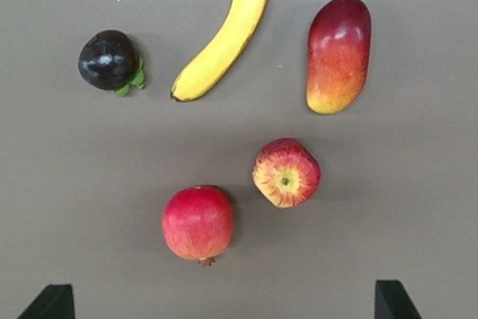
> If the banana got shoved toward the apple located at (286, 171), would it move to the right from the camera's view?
Yes.
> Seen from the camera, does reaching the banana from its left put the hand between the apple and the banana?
No.
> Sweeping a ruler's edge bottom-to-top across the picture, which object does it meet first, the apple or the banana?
The apple.
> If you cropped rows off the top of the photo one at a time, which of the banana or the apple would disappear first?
The banana.
